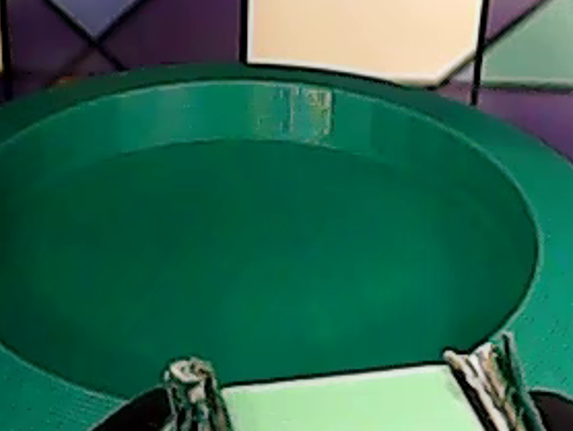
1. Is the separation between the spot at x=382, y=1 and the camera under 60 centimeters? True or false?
True.
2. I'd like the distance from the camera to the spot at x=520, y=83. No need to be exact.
Its depth is about 38 centimeters.
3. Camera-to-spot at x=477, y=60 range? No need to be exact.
It's about 37 centimeters away.
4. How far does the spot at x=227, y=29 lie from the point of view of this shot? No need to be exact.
It's 37 centimeters away.
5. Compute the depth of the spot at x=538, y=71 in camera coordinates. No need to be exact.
Its depth is about 38 centimeters.
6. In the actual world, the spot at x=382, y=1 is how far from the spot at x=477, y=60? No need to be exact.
Straight line: 3 centimeters.
